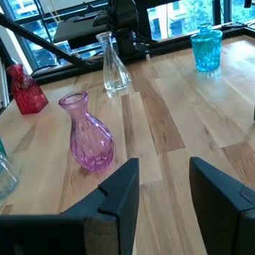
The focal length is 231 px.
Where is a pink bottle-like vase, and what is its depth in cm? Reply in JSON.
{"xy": [88, 133], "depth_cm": 30.3}
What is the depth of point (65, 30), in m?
1.10
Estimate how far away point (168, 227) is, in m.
0.24
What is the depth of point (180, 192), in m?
0.27
